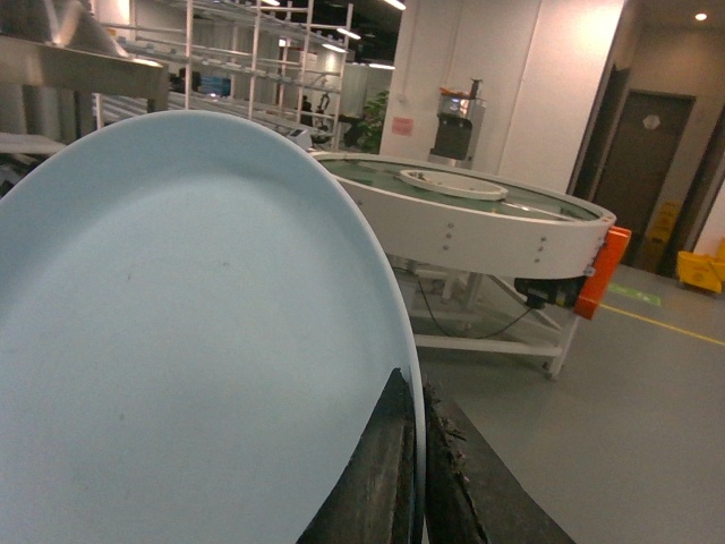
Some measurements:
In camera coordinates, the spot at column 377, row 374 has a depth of 10.9 cm.
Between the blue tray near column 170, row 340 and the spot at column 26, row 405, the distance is 5.3 cm.
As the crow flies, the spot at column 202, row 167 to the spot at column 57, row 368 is 7.8 cm.
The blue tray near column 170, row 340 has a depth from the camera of 13.3 cm.
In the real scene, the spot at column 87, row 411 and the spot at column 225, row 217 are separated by 7.1 cm, point to point.
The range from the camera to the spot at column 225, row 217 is 14.0 cm.
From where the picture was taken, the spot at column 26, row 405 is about 14.0 cm away.
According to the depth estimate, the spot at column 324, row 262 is 12.2 cm from the camera.
